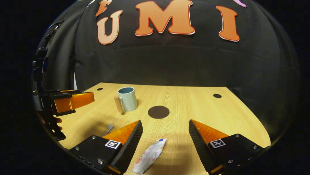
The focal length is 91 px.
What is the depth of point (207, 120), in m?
0.27
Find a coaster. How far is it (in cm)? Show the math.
Position in the image: (158, 112)
Edges: (147, 112), (169, 112)
Size in pixels = 169 − 147 = 22 px
Actual size ≈ 8.3 cm
Distance from the camera = focal length × actual size ÷ size in pixels = 91 × 8.3 ÷ 22 = 34.3 cm
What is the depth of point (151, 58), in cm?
53.1
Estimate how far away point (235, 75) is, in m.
0.48
